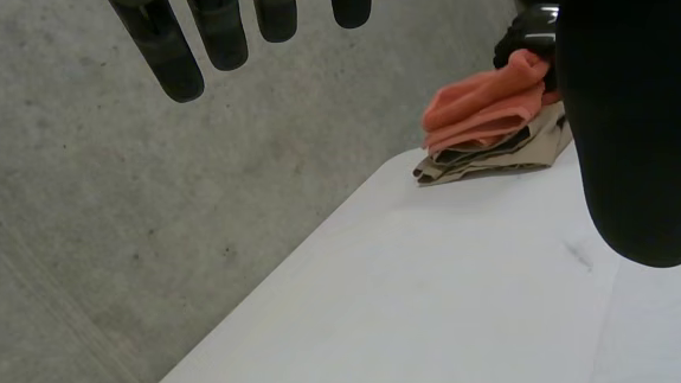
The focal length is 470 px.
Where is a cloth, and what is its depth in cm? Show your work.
Position in the image: (486, 108)
Edge pixels: (425, 138), (544, 78)
Apparent size = √((544 − 425)² + (138 − 78)²) = 133 px
Real size ≈ 19.2 cm
Distance from the camera = focal length × real size / apparent size = 470 × 19.2 / 133 = 67.8 cm
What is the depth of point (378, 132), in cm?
101.7
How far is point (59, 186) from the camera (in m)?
0.576
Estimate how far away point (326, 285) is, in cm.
61.6
